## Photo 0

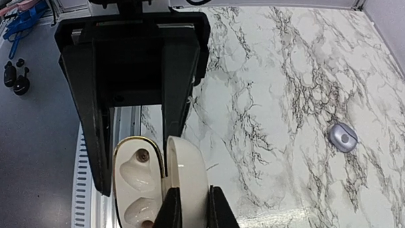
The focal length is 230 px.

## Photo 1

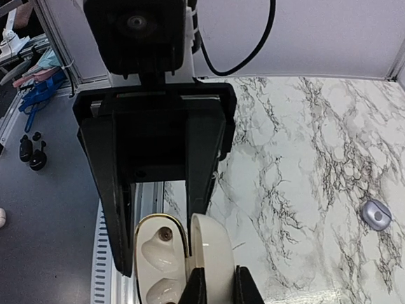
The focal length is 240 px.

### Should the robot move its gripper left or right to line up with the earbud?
right

